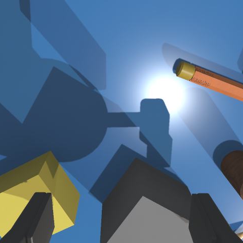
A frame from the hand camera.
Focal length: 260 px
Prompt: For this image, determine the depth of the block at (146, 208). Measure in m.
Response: About 0.15 m.

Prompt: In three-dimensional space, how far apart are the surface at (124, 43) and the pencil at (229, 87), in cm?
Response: Around 7 cm.

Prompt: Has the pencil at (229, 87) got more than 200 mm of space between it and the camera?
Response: no

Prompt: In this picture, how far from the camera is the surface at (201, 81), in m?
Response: 0.16 m from the camera.

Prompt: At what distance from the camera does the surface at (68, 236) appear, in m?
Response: It's roughly 0.21 m from the lens.

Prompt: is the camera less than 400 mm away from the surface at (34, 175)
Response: yes

